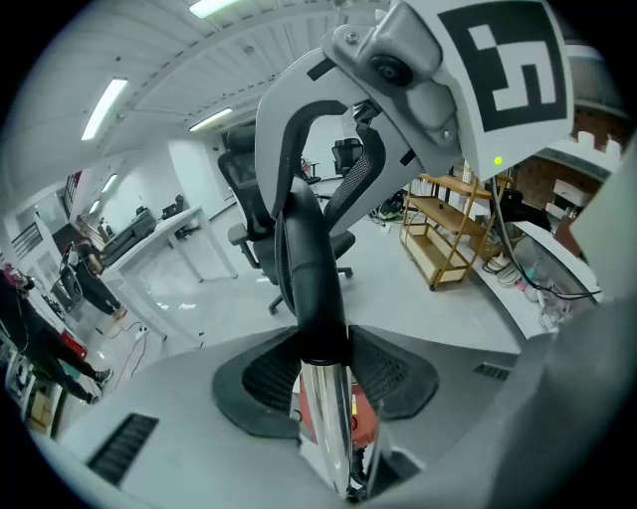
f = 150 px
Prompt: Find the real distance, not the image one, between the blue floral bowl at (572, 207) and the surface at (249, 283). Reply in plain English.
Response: There isn't a blue floral bowl in this view.

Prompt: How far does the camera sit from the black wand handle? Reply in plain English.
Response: The z-distance from the camera to the black wand handle is 0.10 m.

